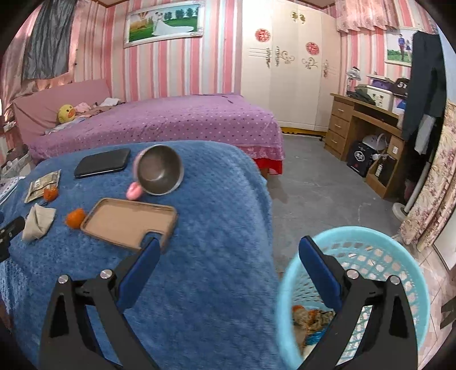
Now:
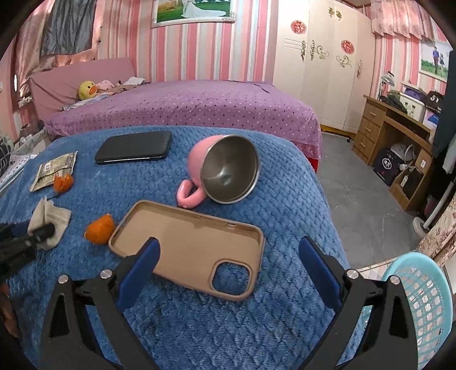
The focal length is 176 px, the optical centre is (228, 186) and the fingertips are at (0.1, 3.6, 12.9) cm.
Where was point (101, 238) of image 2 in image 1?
[76, 222]
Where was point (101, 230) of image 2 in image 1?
[75, 217]
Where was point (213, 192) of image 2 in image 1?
[149, 188]
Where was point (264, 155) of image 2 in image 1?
[198, 158]
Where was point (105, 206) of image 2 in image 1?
[81, 205]
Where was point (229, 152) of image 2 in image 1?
[159, 159]
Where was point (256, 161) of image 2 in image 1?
[180, 162]
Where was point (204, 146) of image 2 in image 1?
[139, 155]
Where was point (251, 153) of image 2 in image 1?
[175, 157]
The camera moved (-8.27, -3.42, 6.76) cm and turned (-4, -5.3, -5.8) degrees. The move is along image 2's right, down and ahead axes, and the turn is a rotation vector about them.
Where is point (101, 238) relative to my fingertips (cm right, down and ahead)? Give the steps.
Same point in image 1: (76, 222)
Lens distortion: too large to triangulate
Depth by eye: about 13.9 cm
Right of the camera: about -12.9 cm
Down from the camera: about 5.3 cm
Offset = (right, down, depth) - fingertips = (-12.9, 5.3, 13.9) - (0.1, 3.6, 12.9) = (-13.0, 1.7, 1.0) cm
Between the fingers? no
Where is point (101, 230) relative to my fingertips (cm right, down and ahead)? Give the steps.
Same point in image 1: (75, 217)
Lens distortion: too large to triangulate
Depth by eye: about 13.9 cm
Right of the camera: about -12.8 cm
Down from the camera: about 4.4 cm
Offset = (right, down, depth) - fingertips = (-12.8, 4.4, 13.9) - (0.1, 3.6, 12.9) = (-12.9, 0.8, 1.0) cm
Between the fingers? no
